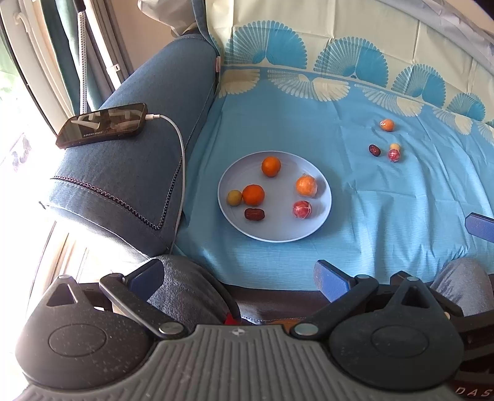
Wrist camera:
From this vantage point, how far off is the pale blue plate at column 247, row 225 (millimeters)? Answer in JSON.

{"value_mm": 379}

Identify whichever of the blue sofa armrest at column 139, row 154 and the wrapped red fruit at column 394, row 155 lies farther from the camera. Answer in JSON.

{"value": "wrapped red fruit"}

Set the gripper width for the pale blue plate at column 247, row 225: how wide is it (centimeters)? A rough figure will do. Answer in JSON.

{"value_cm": 20}

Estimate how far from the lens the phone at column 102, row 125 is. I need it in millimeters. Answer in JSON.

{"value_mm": 304}

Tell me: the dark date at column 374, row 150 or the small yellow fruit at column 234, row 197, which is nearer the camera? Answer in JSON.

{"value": "small yellow fruit"}

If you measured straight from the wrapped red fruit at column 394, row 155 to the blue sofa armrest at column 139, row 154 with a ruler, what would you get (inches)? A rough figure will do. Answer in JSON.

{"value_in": 21}

